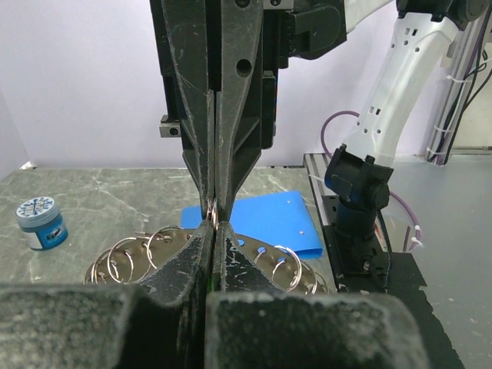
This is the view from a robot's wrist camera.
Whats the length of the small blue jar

Approx. 9.0 cm

